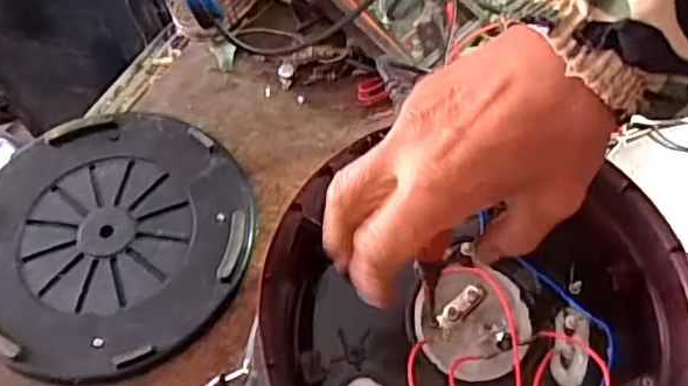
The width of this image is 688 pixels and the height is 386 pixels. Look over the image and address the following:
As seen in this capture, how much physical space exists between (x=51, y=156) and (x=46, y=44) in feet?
1.694

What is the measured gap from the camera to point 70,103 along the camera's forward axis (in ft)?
4.095

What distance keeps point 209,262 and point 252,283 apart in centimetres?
4.3

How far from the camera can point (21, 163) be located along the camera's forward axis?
66.4cm

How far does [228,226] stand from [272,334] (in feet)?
0.813

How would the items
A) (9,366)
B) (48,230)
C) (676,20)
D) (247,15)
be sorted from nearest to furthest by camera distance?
(676,20), (9,366), (48,230), (247,15)

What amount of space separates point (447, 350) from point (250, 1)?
1.570 feet

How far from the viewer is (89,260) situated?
61.6 cm

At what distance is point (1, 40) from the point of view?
1.096 m

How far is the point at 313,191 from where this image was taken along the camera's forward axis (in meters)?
0.435

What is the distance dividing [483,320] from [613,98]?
0.221 m

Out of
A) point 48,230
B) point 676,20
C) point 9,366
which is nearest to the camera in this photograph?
point 676,20

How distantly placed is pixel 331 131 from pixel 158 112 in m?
0.178

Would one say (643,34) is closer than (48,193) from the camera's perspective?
Yes

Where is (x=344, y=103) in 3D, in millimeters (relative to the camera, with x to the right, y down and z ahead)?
(2, -95, 689)

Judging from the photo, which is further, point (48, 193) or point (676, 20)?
point (48, 193)

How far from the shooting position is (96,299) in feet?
1.967

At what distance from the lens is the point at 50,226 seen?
0.632m

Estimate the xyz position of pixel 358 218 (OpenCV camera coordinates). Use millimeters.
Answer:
(7, 11, 311)

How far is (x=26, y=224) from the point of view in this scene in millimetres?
635

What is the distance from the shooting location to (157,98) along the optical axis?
70.7cm

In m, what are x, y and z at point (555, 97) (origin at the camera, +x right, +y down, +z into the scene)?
(0.083, -0.038, 0.253)

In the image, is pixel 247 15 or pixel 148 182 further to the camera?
pixel 247 15
